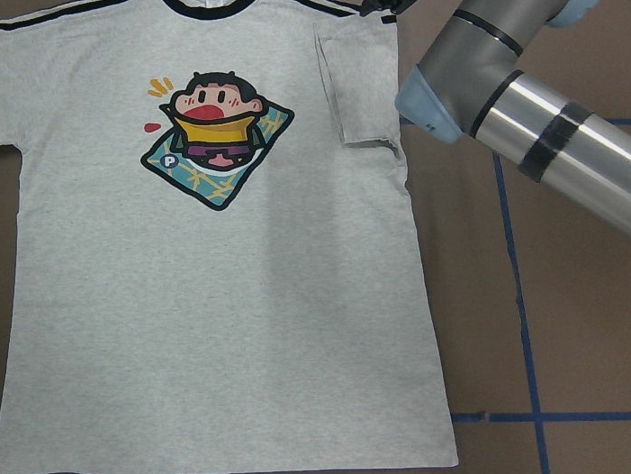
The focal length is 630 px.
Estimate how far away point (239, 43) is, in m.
0.943
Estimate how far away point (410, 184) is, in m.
0.861
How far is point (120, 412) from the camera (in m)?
0.758
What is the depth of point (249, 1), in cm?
96.8
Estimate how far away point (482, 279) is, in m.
0.823
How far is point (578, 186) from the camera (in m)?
0.546
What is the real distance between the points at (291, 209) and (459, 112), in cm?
30.6
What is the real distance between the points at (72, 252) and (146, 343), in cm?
15.5
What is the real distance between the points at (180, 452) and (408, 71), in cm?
61.4
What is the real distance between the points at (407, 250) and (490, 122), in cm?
28.4
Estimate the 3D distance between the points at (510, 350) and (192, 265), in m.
0.416
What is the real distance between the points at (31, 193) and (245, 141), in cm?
30.1
